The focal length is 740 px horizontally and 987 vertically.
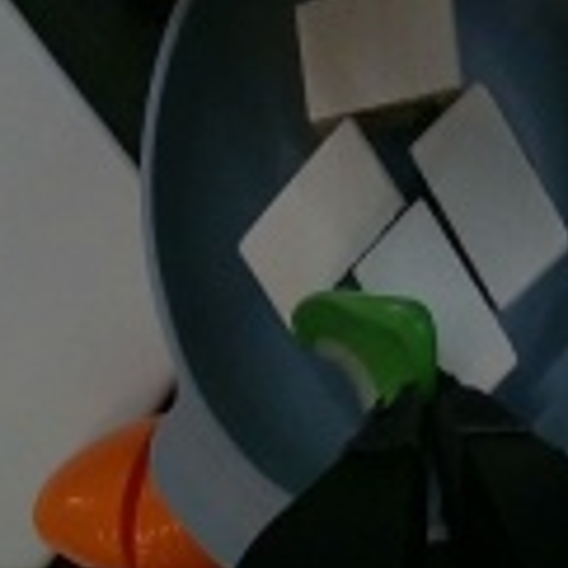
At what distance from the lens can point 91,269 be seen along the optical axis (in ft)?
0.811

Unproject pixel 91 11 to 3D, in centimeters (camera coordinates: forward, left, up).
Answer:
(25.7, 6.2, 6.7)

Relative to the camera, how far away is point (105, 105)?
253mm

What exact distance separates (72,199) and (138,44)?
4.3cm

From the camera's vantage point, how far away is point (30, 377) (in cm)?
25.1

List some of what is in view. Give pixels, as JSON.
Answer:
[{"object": "grey-blue bowl", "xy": [560, 21]}]

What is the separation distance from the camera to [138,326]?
24.3 cm

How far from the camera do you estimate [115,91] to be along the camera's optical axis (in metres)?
0.253

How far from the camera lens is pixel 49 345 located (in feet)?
0.820

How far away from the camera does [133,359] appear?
242mm

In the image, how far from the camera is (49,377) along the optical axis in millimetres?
249

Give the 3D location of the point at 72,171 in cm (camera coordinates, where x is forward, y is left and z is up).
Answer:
(25.1, 6.7, 2.7)
